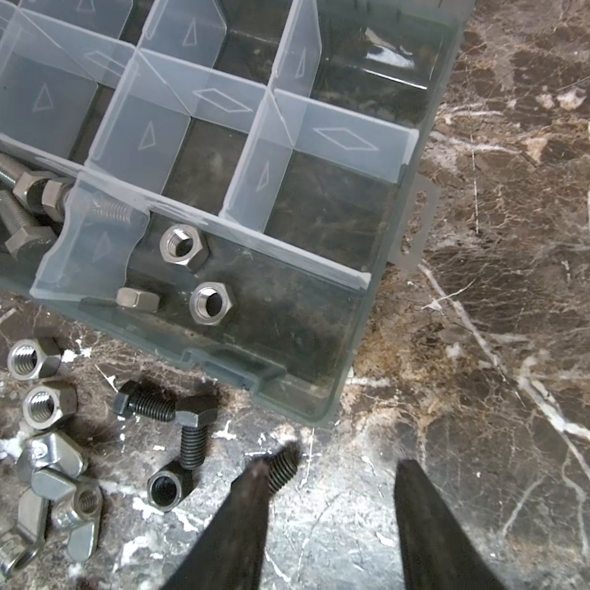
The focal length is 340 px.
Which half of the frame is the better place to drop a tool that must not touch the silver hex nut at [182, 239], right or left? right
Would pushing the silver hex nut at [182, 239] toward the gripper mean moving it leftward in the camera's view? no
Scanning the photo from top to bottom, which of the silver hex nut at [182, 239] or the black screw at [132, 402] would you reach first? the silver hex nut
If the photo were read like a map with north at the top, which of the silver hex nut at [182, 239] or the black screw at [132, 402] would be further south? the black screw
